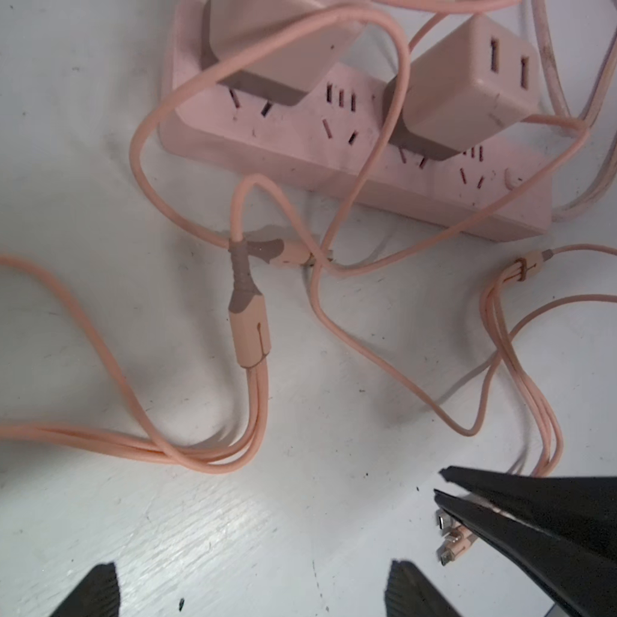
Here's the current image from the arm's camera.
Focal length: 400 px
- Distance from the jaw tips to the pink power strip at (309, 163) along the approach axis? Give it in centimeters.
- Looks like 12.0 centimeters.
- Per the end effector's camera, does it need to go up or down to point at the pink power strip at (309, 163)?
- Move up in the image.
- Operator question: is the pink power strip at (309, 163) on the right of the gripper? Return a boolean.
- true
